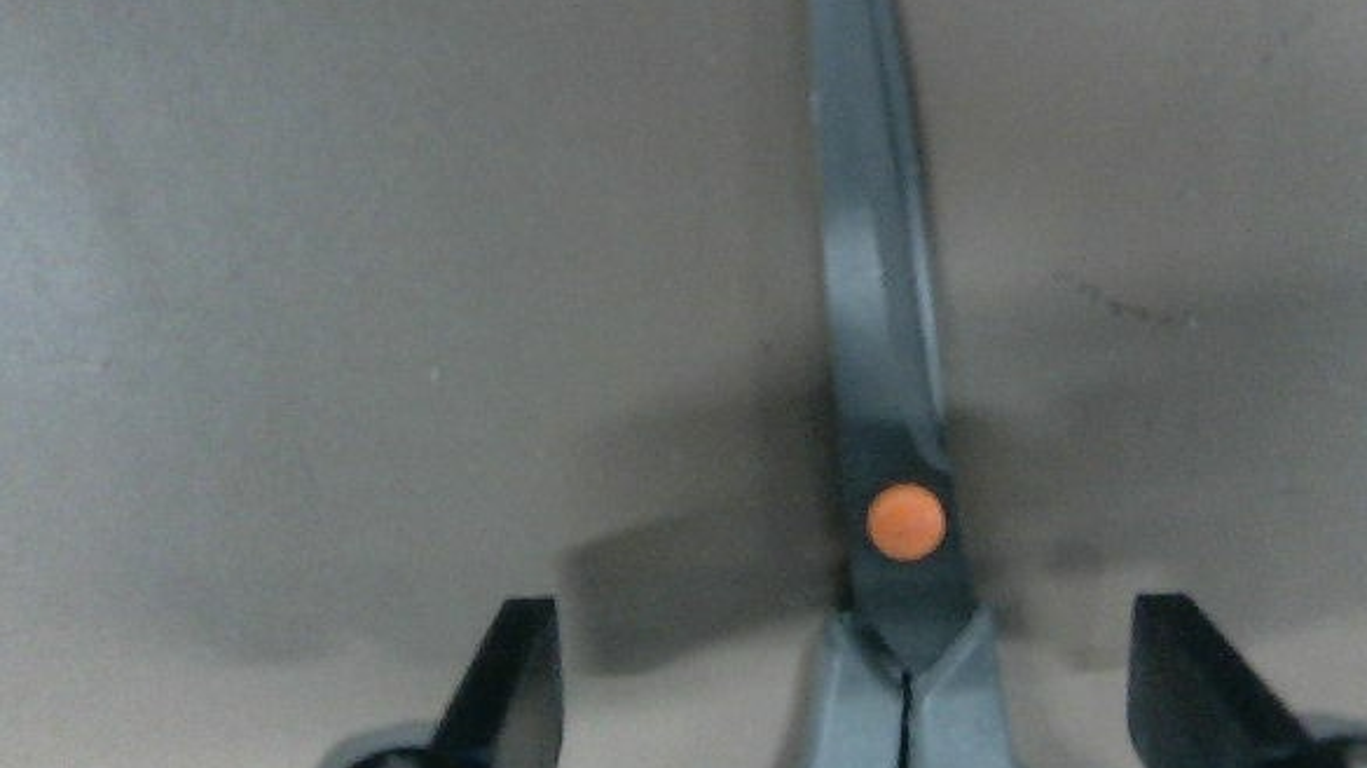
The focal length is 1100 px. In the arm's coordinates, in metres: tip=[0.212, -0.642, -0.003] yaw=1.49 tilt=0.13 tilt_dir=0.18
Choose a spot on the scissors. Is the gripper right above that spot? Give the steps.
Scissors: at (890, 432)
Spot straight below the gripper: (847, 625)
Error right in the image ≈ 0.005 m
Error up in the image ≈ 0.033 m
Image right, in the arm's axes = (cos(yaw), sin(yaw)) = (cos(1.49), sin(1.49)) = (0.081, 0.997)
Image up, in the arm's axes = (-sin(yaw), cos(yaw)) = (-0.997, 0.081)
Move = error right · image right + error up · image up = 0.005 · (0.081, 0.997) + 0.033 · (-0.997, 0.081) = (-0.032, 0.008) m
Target = tip + move = (0.212, -0.642) + (-0.032, 0.008) = (0.180, -0.634) m
Length of the move = √((-0.032)² + 0.008²) = 0.033 m
Lined up (within 0.02 m)? 0.033 ≥ 0.02, so no
